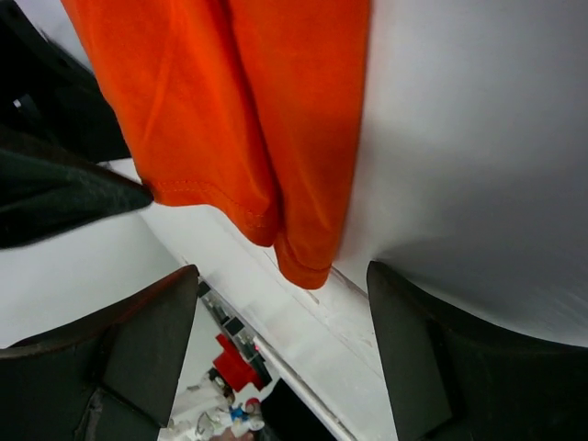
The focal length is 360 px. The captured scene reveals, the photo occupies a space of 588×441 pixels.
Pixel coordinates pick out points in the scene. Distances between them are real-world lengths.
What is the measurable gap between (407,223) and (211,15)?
8.8cm

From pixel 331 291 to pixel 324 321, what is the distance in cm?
5.8

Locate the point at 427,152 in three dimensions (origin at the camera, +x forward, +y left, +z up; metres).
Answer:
(0.091, -0.033, 0.018)

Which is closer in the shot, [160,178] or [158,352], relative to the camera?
[158,352]

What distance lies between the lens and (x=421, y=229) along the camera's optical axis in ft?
0.368

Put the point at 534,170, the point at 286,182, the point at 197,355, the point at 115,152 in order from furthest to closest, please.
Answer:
the point at 197,355, the point at 115,152, the point at 286,182, the point at 534,170

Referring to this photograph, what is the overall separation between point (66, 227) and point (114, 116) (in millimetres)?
81

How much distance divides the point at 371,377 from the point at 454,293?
0.163m

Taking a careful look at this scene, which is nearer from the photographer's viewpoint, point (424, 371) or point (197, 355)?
point (424, 371)

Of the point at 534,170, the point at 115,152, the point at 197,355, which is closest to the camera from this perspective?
the point at 534,170

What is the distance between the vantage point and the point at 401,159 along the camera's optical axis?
100 millimetres

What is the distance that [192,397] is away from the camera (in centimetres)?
92.2

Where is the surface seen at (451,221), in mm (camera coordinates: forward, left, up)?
(100, -43, 0)

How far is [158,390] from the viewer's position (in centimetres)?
10.4

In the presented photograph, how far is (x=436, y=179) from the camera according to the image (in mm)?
94

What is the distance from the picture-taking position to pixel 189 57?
0.433 feet

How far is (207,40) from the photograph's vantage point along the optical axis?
11.5cm

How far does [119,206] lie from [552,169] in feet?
0.640

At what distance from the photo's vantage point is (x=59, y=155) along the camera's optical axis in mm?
179

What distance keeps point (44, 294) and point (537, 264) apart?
1068mm

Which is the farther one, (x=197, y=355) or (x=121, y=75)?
(x=197, y=355)

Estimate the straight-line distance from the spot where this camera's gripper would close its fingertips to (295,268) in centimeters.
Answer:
2.0

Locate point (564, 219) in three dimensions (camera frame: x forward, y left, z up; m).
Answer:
(0.074, -0.055, 0.001)

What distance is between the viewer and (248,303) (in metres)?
0.504

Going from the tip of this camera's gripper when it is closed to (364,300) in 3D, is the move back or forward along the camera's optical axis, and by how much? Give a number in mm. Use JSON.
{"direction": "forward", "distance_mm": 31}

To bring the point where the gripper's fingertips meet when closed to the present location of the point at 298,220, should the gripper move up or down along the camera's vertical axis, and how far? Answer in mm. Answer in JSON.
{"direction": "up", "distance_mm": 20}

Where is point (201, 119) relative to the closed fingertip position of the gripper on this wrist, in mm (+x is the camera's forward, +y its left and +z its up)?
(3, 34, 63)
